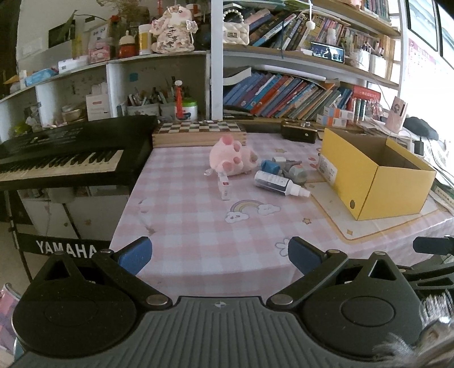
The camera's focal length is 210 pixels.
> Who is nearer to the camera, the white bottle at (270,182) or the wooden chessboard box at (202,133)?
white bottle
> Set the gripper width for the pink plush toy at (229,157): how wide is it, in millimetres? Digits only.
92
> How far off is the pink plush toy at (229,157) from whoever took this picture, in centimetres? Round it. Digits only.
44
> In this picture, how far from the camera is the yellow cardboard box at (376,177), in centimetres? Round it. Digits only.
29
